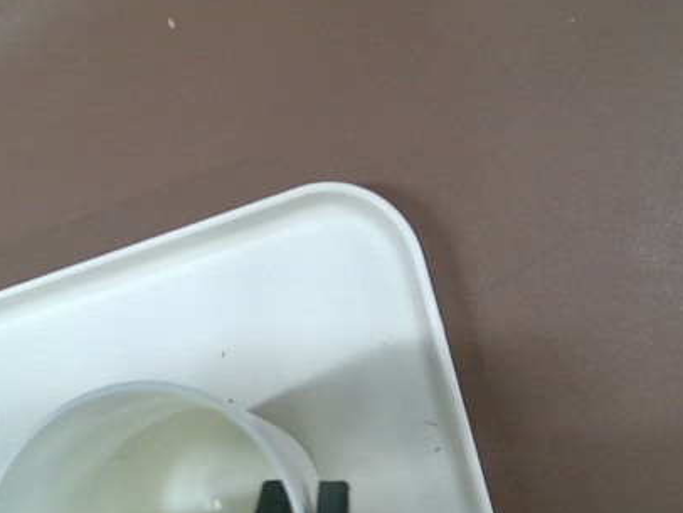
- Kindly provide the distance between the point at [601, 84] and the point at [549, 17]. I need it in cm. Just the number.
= 2.8
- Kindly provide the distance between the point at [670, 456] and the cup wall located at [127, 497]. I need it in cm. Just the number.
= 16.7
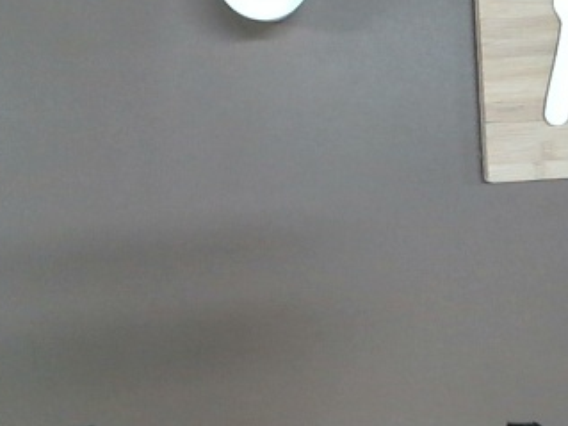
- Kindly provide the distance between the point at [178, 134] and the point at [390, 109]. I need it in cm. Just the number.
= 19.6
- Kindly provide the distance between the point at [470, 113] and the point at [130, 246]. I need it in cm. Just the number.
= 33.8
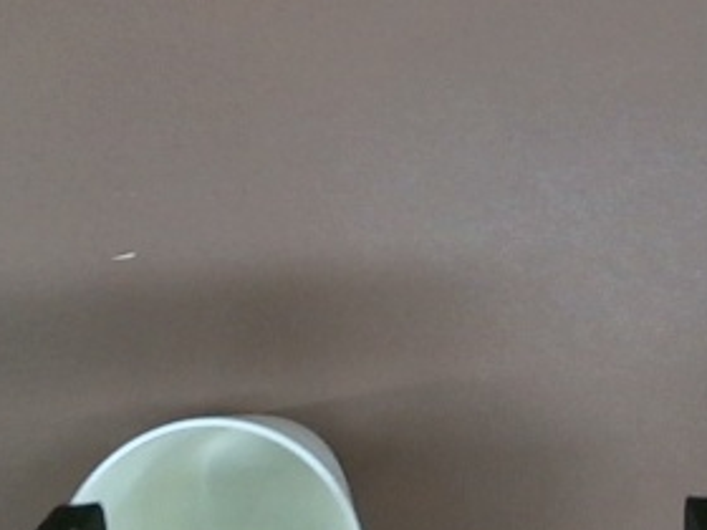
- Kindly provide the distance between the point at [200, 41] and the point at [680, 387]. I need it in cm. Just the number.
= 20.0
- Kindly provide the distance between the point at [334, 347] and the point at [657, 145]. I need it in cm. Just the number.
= 12.9
